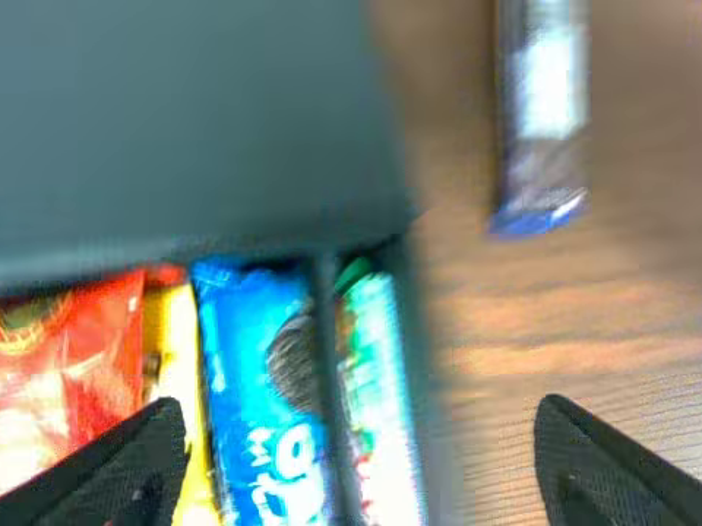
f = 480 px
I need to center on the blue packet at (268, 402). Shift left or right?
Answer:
Left.
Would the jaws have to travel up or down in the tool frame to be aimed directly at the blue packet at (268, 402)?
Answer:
Down.
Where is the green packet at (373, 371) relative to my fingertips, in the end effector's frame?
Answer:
Right by 0.7 centimetres, then down by 4.7 centimetres, then forward by 8.1 centimetres.
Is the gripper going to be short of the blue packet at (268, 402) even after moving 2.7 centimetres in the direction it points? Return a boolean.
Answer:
True
